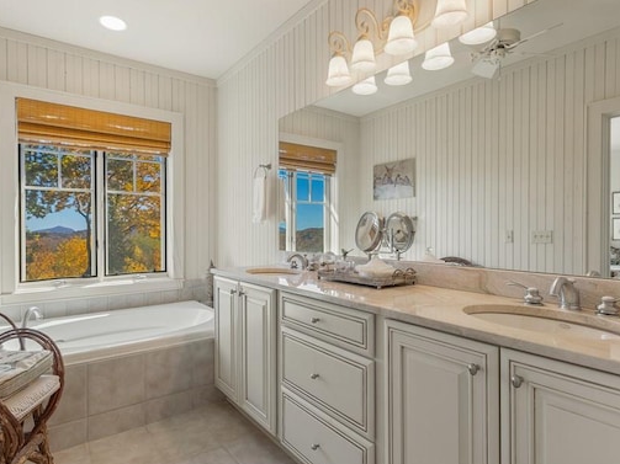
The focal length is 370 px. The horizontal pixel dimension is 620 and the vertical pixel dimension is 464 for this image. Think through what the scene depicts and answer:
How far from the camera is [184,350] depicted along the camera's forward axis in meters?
2.42

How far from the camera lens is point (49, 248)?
114 inches

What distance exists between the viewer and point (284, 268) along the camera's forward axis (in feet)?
8.37

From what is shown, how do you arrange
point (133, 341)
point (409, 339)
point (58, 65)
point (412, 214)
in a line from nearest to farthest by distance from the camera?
point (409, 339) < point (412, 214) < point (133, 341) < point (58, 65)

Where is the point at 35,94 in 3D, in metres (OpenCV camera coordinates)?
(-2.09, -1.05, 2.69)

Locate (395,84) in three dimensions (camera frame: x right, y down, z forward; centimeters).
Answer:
(43, -75, 192)

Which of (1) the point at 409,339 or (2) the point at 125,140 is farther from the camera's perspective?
(2) the point at 125,140

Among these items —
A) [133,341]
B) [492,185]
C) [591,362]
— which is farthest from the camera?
[133,341]

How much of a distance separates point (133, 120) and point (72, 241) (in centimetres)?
117

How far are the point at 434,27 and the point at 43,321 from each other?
3.17m

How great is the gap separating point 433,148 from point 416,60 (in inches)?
16.9

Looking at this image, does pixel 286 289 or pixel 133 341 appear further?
pixel 133 341

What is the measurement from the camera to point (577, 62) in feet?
4.35

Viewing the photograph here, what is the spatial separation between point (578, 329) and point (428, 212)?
774mm

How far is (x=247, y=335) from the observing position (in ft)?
6.89

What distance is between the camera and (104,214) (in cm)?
311

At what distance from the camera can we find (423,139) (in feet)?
6.00

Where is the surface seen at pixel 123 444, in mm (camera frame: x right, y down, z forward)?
(-1065, 1218, 2046)

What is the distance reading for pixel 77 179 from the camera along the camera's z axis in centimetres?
302

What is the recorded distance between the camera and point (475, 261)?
1631 millimetres

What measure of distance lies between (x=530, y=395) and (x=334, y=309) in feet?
2.38

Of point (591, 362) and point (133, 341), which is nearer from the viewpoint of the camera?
point (591, 362)

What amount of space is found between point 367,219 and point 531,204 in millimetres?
812
